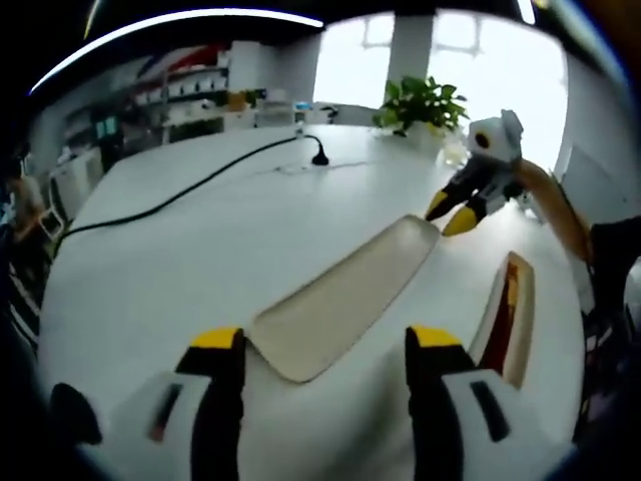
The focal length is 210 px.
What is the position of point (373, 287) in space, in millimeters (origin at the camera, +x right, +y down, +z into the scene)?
(38, 40, 165)

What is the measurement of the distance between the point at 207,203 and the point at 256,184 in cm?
8.4

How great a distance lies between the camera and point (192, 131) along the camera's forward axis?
2634mm

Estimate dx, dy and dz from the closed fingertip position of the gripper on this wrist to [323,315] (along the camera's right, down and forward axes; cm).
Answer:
(0.0, 0.3, 1.5)

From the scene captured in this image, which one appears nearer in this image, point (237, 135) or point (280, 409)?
point (280, 409)

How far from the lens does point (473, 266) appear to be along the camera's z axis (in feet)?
0.655

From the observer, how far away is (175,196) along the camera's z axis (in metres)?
0.227

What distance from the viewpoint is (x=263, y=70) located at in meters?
3.458

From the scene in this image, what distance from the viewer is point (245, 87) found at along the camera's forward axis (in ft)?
11.341

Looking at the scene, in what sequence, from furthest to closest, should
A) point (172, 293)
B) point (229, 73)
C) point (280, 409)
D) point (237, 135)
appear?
point (229, 73)
point (237, 135)
point (172, 293)
point (280, 409)

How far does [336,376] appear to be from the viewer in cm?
10.4

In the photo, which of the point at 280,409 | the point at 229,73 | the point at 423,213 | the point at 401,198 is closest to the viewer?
the point at 280,409

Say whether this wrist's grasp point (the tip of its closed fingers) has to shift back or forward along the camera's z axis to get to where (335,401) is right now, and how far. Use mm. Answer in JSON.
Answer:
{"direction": "back", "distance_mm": 34}

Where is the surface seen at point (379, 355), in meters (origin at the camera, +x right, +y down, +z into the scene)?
(0.034, 0.076, 0.117)

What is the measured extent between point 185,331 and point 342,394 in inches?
4.27

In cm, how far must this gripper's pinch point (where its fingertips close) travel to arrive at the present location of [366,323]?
3.4

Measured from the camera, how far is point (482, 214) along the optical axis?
0.206m

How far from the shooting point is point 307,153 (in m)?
0.471

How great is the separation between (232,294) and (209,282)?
25mm

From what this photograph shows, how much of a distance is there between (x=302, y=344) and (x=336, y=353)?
0.021 meters

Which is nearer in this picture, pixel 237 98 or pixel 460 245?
pixel 460 245

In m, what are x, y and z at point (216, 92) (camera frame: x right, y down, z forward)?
(-2.288, -3.019, 3.141)

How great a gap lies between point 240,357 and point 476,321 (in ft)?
0.594

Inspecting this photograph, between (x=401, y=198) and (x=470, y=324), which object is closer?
(x=470, y=324)

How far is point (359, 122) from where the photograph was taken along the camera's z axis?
6.829 feet

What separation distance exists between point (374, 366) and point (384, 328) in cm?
3.1

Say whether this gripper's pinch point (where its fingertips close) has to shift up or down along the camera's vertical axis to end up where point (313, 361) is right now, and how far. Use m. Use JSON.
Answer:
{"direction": "down", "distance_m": 0.024}
